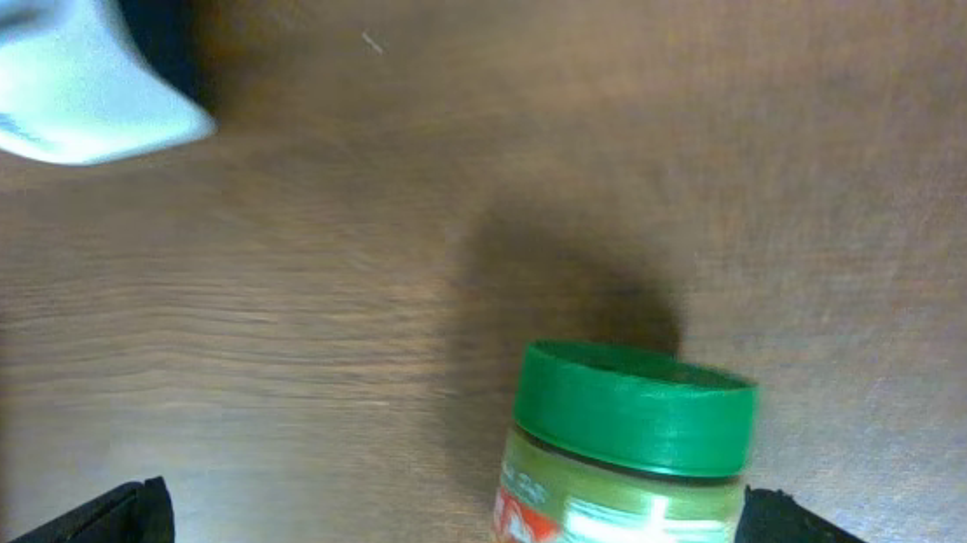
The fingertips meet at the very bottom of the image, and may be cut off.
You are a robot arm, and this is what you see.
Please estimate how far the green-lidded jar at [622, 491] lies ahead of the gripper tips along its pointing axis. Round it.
It's 3 cm.

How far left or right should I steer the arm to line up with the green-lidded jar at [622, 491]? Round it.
It's 4 cm right.

